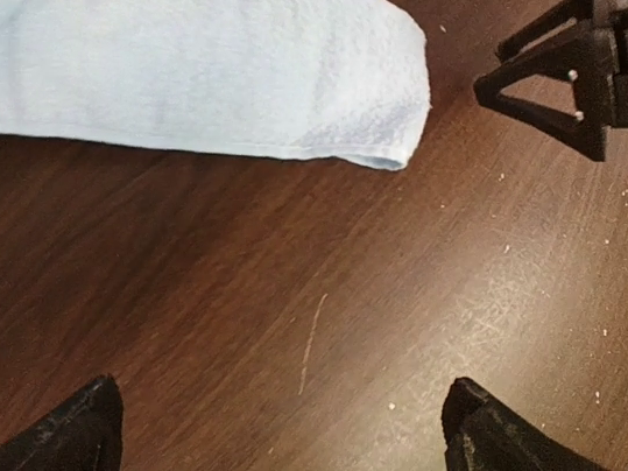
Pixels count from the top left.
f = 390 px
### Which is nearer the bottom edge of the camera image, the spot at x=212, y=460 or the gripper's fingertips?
The spot at x=212, y=460 is nearer the bottom of the camera image than the gripper's fingertips.

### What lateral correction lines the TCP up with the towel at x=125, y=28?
Looks like 8.2 cm left.

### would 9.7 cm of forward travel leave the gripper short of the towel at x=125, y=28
yes

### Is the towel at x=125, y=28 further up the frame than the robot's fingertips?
Yes.

